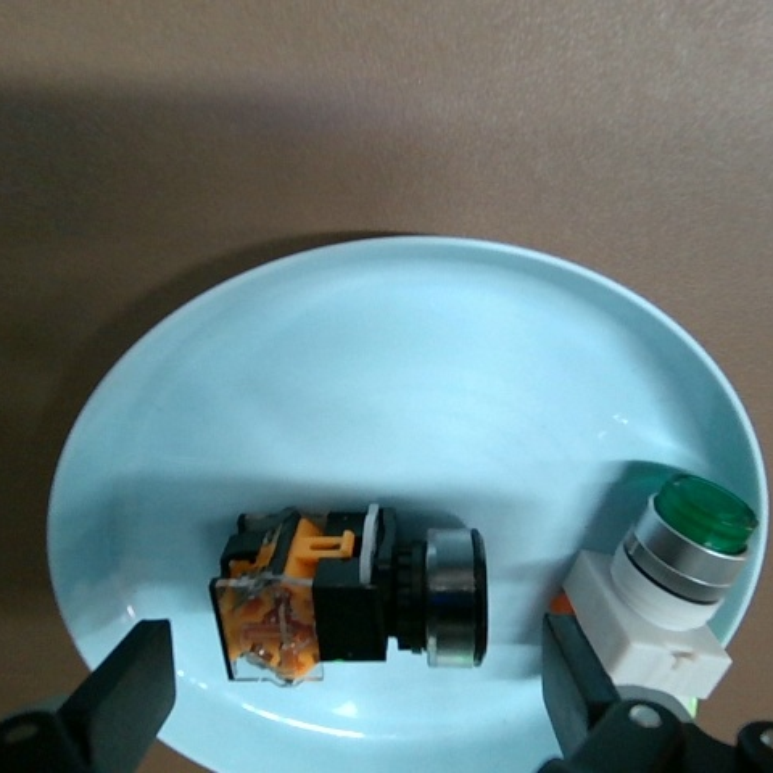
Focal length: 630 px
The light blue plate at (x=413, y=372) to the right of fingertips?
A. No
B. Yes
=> B. Yes
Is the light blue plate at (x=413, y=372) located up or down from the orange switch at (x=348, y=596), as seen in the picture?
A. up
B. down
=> A. up
